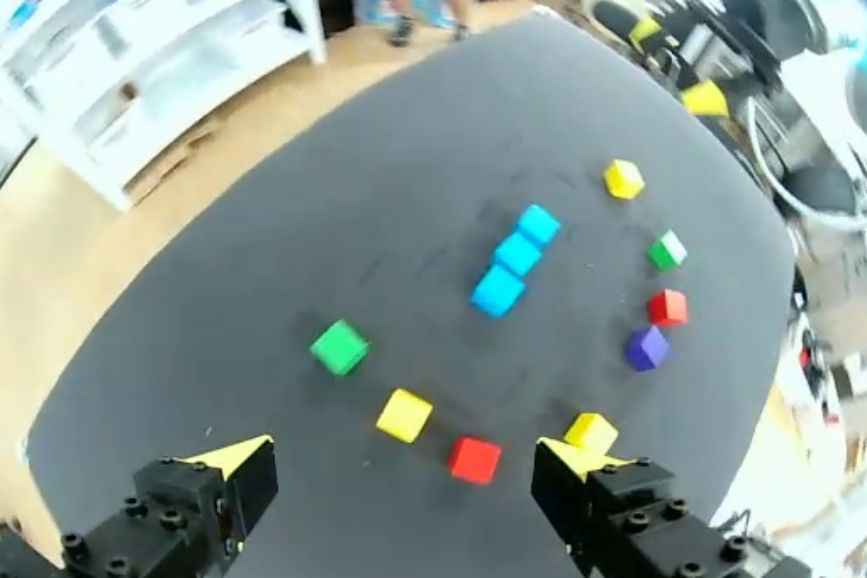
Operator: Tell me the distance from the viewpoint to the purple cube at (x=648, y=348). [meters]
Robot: The depth is 0.276 m.
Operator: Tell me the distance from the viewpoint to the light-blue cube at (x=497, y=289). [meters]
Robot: The depth is 0.288 m.
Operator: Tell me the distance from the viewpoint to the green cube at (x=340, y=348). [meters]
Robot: The depth is 0.273 m.
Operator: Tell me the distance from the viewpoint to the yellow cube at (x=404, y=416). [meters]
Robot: The depth is 0.260 m.
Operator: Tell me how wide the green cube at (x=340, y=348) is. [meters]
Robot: Somewhere near 0.034 m.
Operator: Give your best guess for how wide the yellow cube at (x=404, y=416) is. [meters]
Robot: It measures about 0.033 m.
